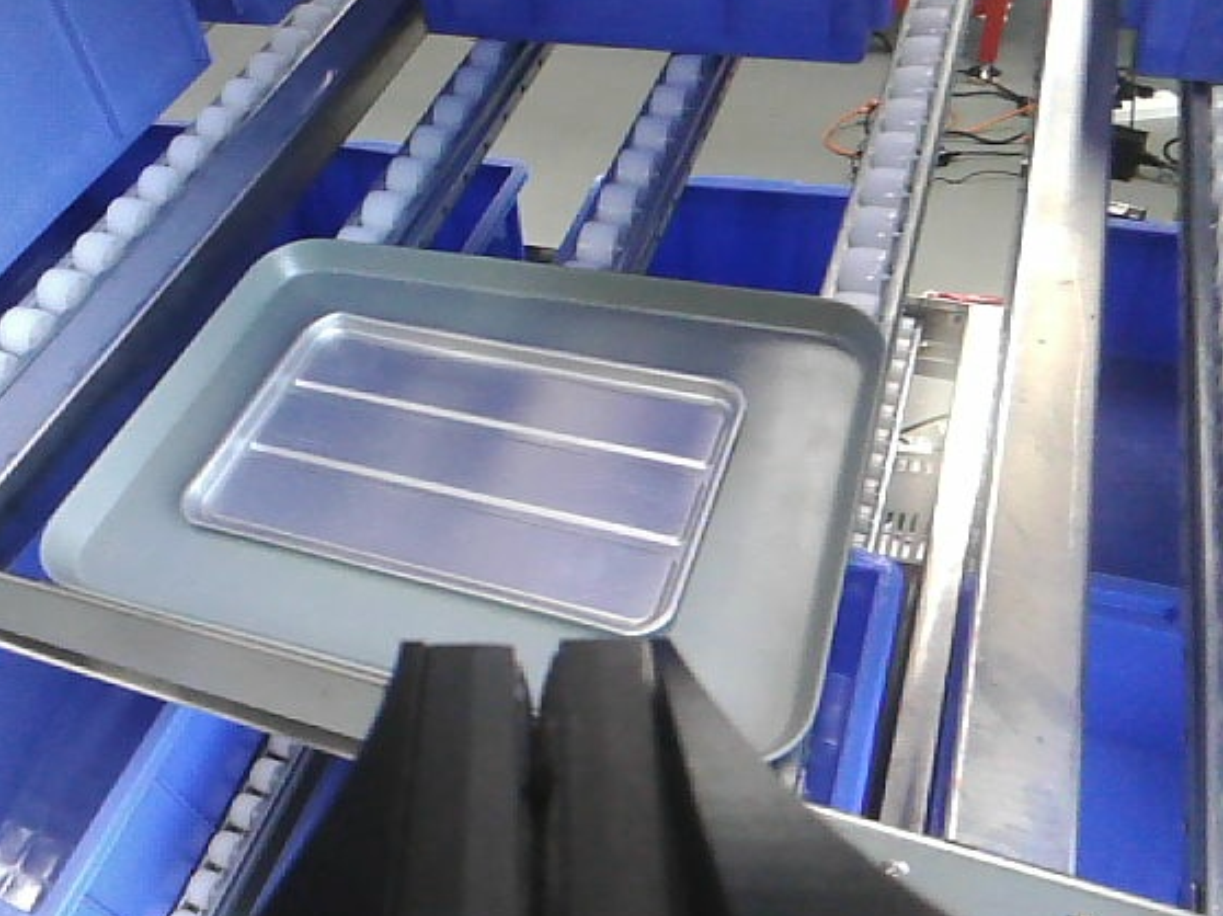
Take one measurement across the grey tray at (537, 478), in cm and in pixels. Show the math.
Actual size ≈ 32.4 cm
Edge pixels: (146, 403), (847, 538)
Size in pixels = √((847 − 146)² + (538 − 403)²) = 714 px
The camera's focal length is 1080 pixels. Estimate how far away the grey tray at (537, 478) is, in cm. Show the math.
Depth = focal length × actual size ÷ size in pixels = 1080 × 32.4 ÷ 714 = 49.0 cm
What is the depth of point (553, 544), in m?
0.436
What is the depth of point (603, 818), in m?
0.086
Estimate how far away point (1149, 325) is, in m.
1.059
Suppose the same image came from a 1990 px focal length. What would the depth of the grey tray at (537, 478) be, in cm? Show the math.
Depth = focal length × actual size ÷ size in pixels = 1990 × 32.4 ÷ 714 = 90.3 cm
